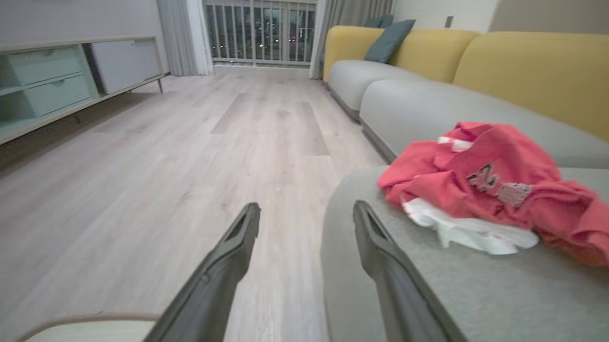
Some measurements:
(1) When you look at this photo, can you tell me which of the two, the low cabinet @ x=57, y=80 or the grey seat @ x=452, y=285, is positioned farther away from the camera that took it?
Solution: The low cabinet
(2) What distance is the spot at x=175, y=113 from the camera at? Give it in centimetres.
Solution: 192.8 centimetres
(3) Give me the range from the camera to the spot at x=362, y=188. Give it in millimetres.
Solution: 431 millimetres
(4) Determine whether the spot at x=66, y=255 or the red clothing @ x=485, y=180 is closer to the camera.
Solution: The red clothing @ x=485, y=180
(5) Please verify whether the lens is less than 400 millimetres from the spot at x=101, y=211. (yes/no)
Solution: No
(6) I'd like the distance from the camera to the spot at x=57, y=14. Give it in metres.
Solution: 1.547 metres
